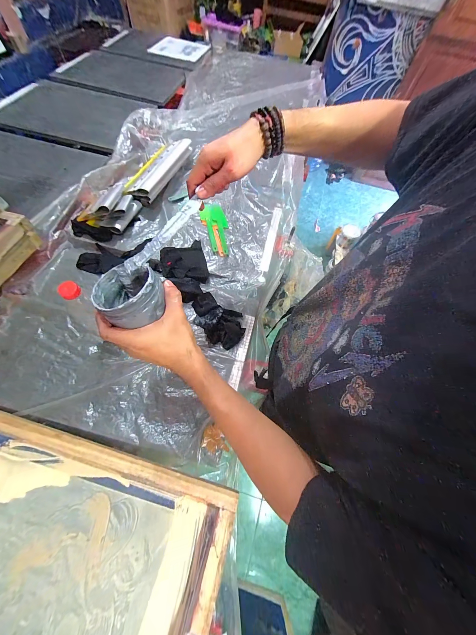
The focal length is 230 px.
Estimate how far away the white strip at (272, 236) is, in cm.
83.6
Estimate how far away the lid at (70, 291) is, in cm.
41.7
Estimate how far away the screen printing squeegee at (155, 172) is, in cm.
90.8
